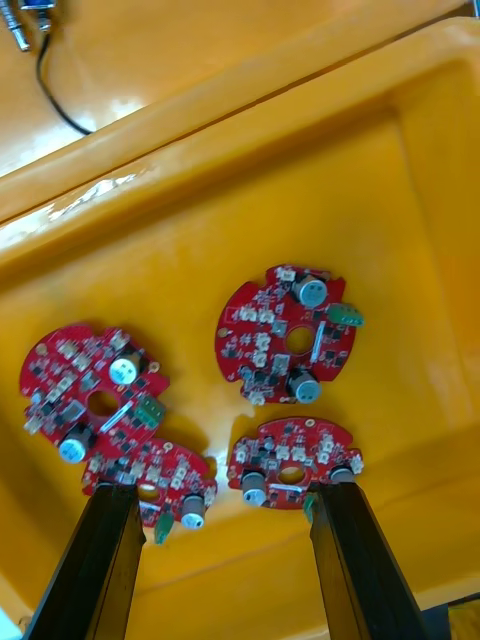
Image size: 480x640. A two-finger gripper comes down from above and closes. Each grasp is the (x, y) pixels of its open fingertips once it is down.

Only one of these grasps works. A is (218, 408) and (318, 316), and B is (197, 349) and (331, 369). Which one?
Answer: B

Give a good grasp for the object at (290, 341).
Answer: [[201, 379], [335, 371]]

